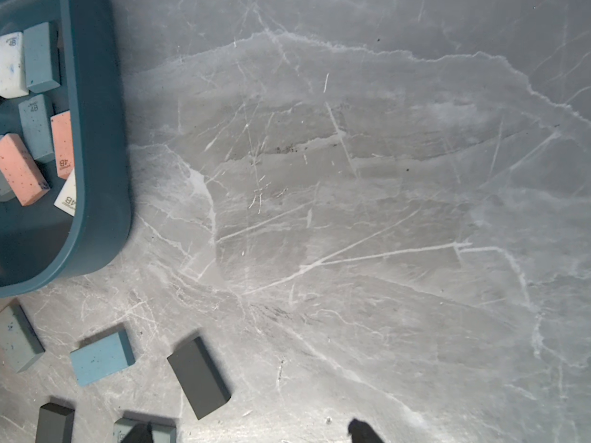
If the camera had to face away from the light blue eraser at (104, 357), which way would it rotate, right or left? Right.
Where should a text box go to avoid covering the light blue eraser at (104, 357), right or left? Right.
